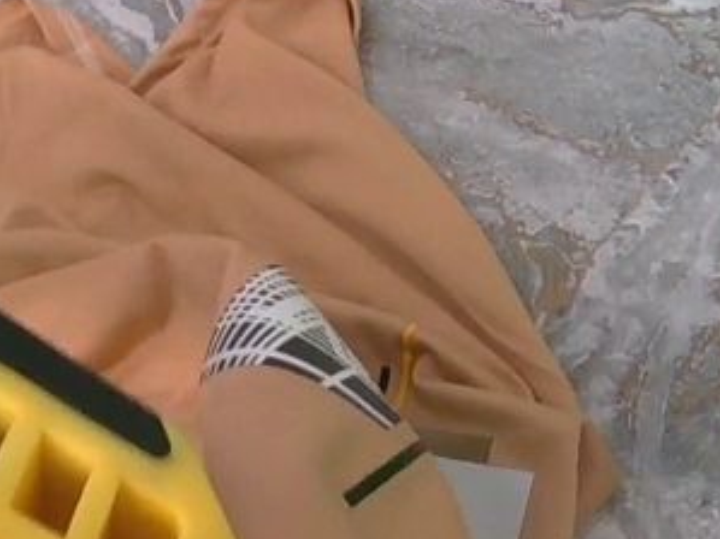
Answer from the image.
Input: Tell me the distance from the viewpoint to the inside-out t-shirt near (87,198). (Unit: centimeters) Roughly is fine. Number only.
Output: 35
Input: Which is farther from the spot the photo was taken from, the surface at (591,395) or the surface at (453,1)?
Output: surface at (453,1)
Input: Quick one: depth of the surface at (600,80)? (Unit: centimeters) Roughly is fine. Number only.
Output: 33
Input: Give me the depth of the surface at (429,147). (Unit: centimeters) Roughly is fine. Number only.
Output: 34
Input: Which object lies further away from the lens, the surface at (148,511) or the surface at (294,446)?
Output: surface at (294,446)
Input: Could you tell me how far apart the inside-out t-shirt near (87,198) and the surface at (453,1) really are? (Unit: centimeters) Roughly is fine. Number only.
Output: 16
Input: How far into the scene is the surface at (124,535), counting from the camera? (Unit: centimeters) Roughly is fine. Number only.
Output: 12
